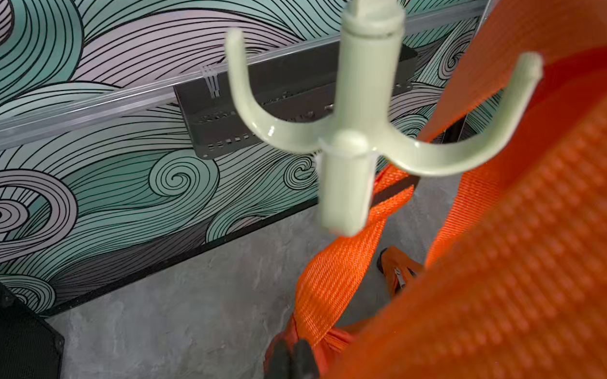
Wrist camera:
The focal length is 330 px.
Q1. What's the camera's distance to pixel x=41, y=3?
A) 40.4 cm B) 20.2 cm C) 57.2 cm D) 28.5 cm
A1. A

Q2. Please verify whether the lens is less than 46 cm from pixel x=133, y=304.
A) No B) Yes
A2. A

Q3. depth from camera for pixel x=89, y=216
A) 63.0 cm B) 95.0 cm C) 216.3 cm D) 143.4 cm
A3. A

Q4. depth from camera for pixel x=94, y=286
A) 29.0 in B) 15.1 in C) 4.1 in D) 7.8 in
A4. A

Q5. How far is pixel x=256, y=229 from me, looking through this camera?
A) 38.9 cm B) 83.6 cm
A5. B

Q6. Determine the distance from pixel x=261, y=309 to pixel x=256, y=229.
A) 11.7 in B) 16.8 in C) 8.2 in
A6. C

